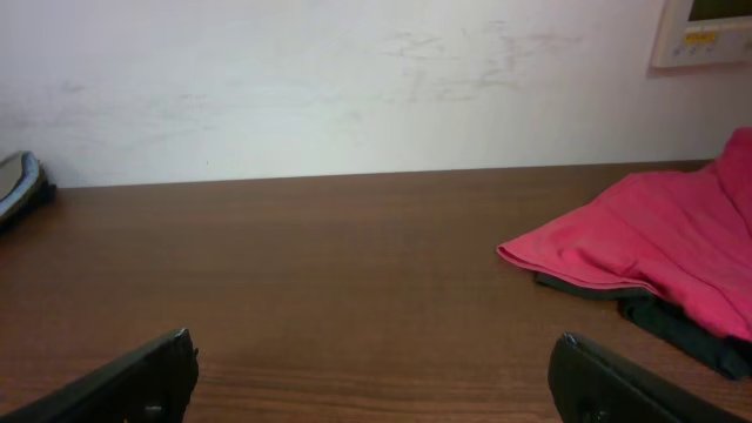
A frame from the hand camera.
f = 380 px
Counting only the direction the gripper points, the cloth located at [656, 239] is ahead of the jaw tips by 26 cm.
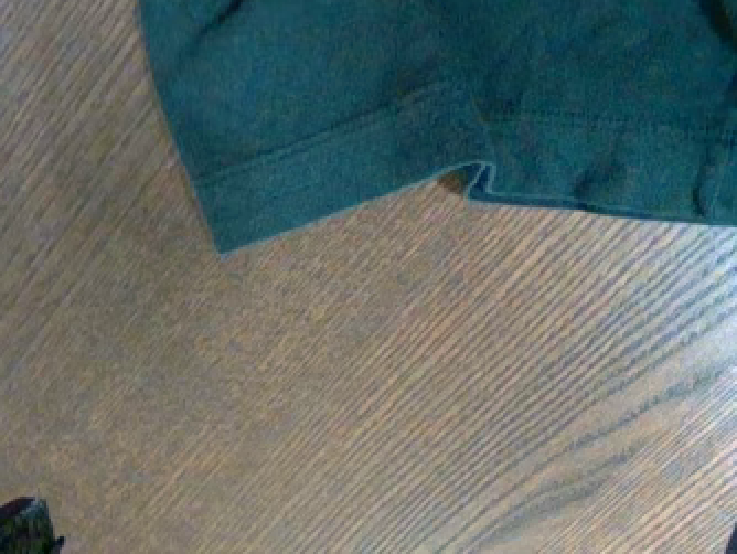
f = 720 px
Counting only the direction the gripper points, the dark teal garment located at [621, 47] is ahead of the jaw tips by 13 cm.
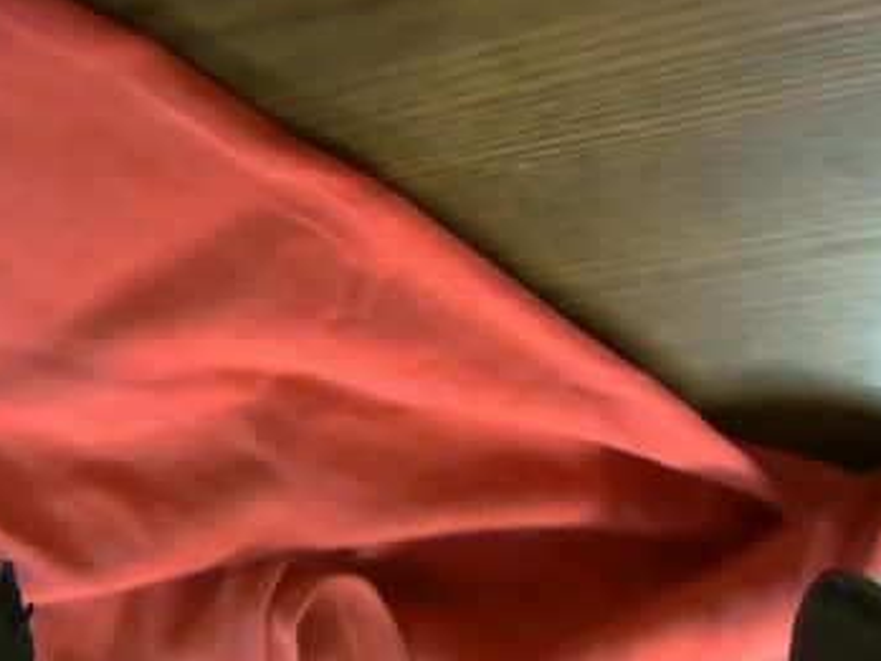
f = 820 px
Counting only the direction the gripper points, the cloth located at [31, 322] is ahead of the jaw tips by 12 cm.
